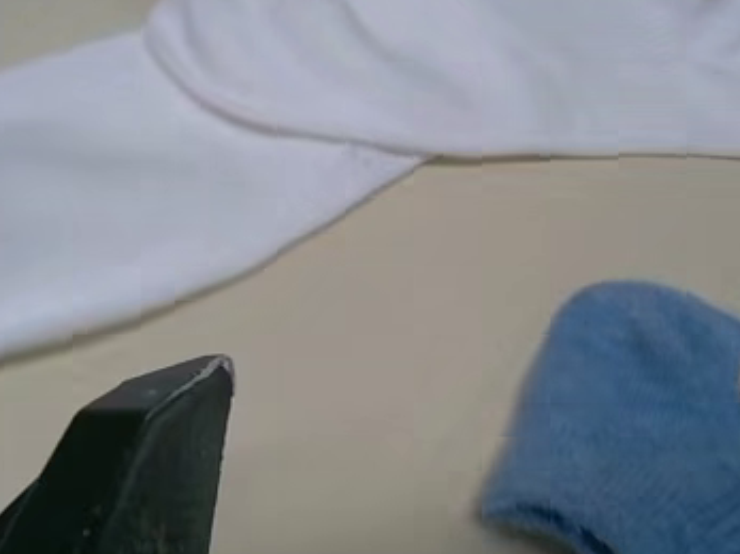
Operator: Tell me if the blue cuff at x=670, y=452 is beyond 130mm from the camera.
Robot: Yes.
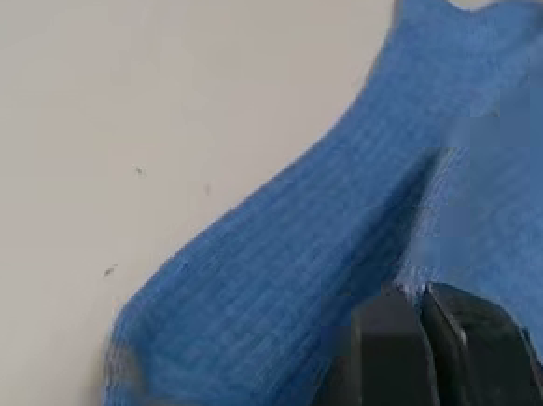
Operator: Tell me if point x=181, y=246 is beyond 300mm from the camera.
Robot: No.
